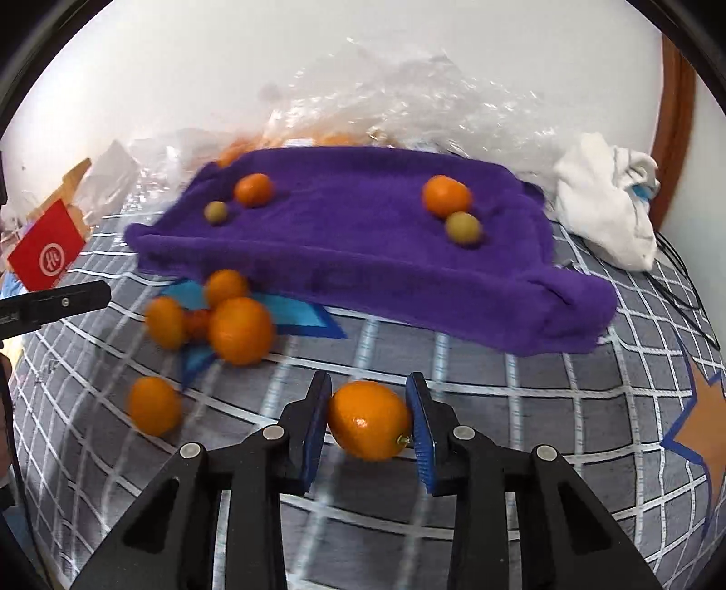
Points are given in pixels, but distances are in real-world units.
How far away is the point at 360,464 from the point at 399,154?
29.8 centimetres

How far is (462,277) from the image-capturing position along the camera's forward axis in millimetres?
141

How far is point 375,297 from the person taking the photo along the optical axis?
163 millimetres

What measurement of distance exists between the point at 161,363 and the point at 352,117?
1.278ft

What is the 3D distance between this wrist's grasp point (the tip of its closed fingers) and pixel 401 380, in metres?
0.021

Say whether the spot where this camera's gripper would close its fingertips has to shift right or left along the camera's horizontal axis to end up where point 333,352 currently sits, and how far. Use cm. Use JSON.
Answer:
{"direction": "left", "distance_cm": 2.0}

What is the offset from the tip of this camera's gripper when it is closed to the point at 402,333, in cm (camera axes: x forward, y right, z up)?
(3.3, 1.9, 2.2)

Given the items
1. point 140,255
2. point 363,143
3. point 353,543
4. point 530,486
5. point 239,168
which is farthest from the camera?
point 363,143

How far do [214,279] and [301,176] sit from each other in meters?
0.199

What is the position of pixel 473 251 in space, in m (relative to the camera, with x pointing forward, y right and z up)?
(0.203, 0.081, 0.045)

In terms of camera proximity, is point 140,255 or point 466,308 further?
point 140,255

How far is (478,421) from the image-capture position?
4.86 inches

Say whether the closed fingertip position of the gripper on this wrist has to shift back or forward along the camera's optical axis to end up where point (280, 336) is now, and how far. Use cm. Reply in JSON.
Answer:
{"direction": "forward", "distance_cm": 3.5}

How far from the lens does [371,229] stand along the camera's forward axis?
22.5 cm

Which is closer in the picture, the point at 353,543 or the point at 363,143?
the point at 353,543

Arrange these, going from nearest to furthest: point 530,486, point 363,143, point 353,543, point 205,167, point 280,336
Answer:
point 530,486
point 353,543
point 280,336
point 205,167
point 363,143

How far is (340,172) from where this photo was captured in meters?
0.300

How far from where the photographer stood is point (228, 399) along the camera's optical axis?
136 millimetres

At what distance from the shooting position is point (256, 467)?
2.38 inches

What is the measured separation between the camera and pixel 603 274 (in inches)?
7.42

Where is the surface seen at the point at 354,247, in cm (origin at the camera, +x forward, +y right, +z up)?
(21.0, -1.0, 4.7)

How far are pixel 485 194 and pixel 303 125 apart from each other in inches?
11.22

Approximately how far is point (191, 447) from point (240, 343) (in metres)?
0.079

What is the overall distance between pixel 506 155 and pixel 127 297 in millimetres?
477

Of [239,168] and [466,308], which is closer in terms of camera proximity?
[466,308]

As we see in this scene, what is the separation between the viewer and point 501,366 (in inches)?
5.65

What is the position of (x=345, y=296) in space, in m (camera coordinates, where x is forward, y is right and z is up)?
(0.169, -0.013, 0.008)
